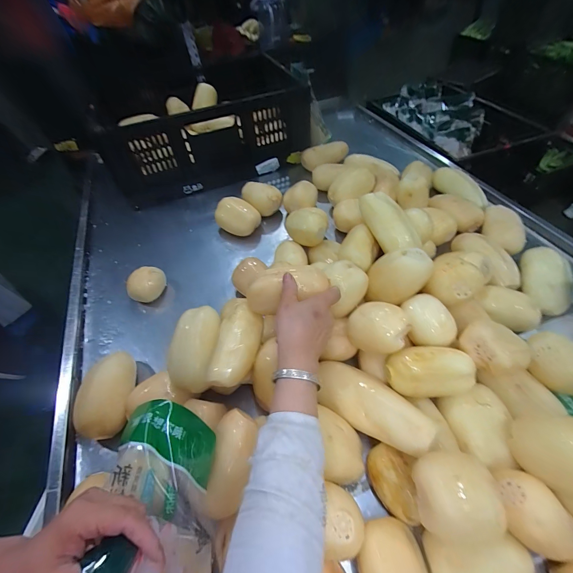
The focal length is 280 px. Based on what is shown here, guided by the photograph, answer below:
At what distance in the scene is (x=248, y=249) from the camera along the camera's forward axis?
0.745 meters

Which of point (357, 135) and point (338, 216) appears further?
point (357, 135)

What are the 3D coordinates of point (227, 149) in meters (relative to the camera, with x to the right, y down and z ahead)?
(-0.179, -0.415, 0.854)

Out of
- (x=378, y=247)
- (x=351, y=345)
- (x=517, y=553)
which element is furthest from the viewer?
(x=378, y=247)

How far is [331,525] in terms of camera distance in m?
0.305

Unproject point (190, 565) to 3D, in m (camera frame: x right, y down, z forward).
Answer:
(-0.096, 0.280, 0.283)

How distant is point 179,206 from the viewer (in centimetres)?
87.5

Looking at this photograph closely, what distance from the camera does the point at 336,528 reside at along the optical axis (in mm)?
305

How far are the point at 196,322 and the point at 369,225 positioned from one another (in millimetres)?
361

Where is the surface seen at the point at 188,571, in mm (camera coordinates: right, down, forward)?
(-96, 280, 278)

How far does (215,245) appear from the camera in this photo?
2.440ft

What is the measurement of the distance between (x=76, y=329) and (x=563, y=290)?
0.958 meters

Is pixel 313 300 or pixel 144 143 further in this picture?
pixel 144 143

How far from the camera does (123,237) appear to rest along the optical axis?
2.544ft

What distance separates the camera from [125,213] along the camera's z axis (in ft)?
2.718

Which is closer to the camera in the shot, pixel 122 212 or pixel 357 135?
pixel 122 212

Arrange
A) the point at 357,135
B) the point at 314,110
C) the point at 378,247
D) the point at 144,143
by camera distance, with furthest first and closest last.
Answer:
1. the point at 357,135
2. the point at 314,110
3. the point at 144,143
4. the point at 378,247

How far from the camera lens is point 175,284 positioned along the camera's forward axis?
0.690 metres

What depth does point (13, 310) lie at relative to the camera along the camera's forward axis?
1306mm

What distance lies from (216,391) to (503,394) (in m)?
0.446

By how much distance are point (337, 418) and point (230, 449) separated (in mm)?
143

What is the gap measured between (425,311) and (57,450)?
25.83 inches

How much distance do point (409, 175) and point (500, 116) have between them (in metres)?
0.709
